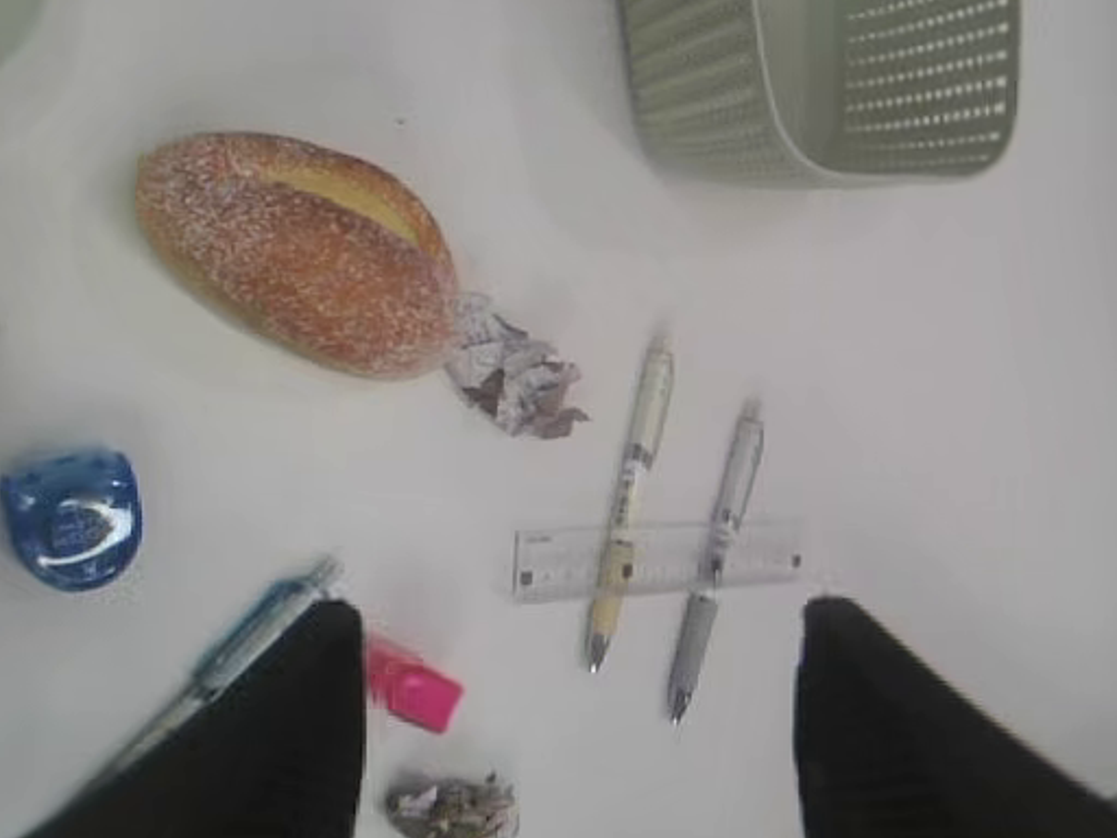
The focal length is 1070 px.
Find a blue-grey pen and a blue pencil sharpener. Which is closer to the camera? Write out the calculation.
Blue-grey pen: pixel (745, 457), depth ≈ 48.5 cm
Blue pencil sharpener: pixel (70, 505), depth ≈ 32.1 cm
Comparison: 32.1 < 48.5
Closer to the camera: blue pencil sharpener
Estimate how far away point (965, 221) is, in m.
0.577
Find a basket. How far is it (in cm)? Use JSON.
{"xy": [817, 46], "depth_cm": 50.9}
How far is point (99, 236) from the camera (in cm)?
34.2
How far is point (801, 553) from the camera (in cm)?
51.1
